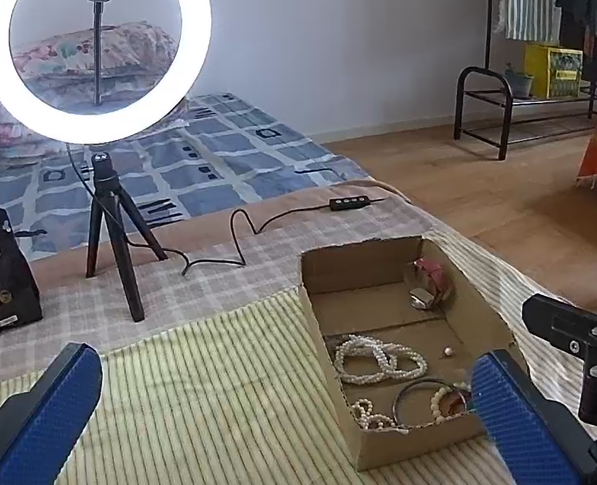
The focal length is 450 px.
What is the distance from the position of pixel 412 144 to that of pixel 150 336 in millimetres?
1789

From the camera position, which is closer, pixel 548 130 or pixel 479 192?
pixel 479 192

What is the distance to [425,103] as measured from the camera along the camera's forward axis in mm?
2179

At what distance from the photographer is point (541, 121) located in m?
2.33

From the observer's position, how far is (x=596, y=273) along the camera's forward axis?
1.08 metres

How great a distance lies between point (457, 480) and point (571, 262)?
1.07 metres

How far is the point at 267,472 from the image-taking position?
1.113ft

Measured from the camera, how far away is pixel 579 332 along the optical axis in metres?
0.15

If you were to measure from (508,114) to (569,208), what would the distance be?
0.53 m

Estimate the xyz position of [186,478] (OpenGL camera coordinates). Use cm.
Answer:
(-9.1, -19.7, -32.9)

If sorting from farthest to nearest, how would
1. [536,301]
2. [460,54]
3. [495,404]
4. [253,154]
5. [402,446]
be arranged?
1. [460,54]
2. [253,154]
3. [402,446]
4. [536,301]
5. [495,404]

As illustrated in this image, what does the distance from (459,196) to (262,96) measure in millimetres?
900

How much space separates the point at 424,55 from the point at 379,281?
185.6 cm

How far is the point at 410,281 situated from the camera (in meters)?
0.55

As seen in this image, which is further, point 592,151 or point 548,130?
point 548,130

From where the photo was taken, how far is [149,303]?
0.54 meters

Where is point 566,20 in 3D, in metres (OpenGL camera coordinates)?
(1.504, 1.205, -1.942)

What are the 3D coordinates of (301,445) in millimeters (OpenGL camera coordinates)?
(4, -176, -363)

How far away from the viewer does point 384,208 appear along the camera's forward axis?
0.74m

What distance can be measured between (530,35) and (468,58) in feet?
1.39

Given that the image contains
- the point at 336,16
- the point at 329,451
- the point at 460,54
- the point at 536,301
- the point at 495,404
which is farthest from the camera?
the point at 460,54

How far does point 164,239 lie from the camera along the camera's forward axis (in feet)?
2.20
